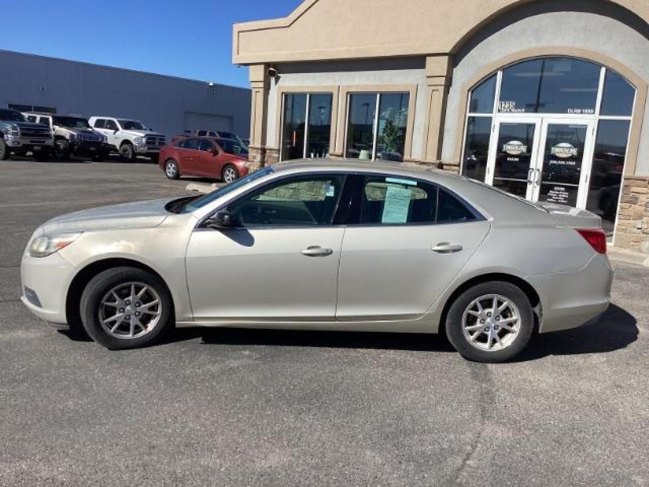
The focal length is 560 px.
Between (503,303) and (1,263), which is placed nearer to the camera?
(503,303)

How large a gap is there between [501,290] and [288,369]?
178cm

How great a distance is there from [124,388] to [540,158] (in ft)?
29.7

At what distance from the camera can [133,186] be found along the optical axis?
17031 mm

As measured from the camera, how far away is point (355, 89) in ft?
42.0

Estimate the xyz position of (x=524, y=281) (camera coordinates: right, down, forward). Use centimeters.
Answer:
(158, 30, 439)

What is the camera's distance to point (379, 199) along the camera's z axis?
4449 mm

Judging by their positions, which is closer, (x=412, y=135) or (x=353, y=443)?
(x=353, y=443)

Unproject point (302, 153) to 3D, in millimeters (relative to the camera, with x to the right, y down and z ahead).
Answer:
(-578, -2331, 14391)

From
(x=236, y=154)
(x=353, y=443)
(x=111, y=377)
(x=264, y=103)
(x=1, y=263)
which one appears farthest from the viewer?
(x=236, y=154)

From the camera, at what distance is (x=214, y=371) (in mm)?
4086

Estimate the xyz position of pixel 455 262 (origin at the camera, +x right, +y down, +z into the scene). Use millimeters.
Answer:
(1019, 146, 4320)

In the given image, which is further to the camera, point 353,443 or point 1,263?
point 1,263

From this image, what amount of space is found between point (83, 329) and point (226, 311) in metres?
1.24

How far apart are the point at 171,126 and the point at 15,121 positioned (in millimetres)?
16134

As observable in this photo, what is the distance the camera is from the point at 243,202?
4387mm

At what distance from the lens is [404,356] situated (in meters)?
4.57

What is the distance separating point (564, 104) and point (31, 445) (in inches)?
394

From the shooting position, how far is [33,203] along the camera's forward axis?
39.5 ft

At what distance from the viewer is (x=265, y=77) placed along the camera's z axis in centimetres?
1444

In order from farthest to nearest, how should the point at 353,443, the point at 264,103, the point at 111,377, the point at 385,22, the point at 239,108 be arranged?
the point at 239,108 → the point at 264,103 → the point at 385,22 → the point at 111,377 → the point at 353,443

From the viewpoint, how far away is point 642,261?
884 centimetres

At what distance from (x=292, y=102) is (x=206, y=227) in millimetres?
10697
